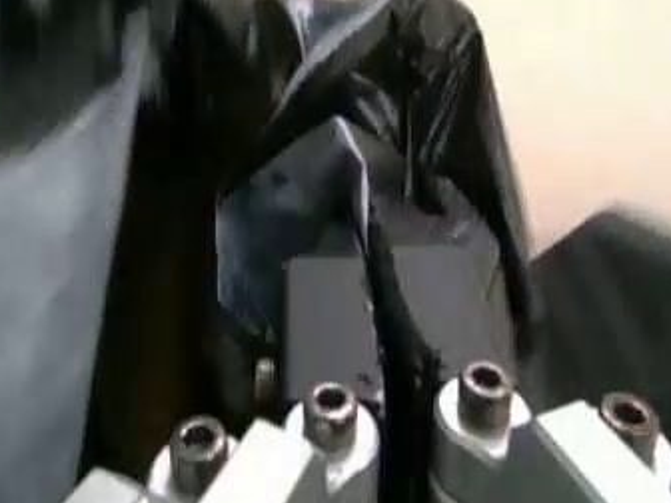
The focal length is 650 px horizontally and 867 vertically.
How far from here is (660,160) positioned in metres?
0.44

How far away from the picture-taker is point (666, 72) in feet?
1.45

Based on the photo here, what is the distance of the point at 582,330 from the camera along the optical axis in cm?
39.9

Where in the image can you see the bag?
(370, 122)

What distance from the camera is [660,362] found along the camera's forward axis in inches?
15.09

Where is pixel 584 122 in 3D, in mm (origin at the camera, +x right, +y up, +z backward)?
(175, 69, -469)

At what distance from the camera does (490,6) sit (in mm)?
519

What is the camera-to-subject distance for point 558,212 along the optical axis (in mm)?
471

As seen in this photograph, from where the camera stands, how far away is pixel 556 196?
1.552ft

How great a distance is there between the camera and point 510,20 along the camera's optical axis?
50.8 cm

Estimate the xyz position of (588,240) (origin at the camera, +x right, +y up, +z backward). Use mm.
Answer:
(149, 5, -394)
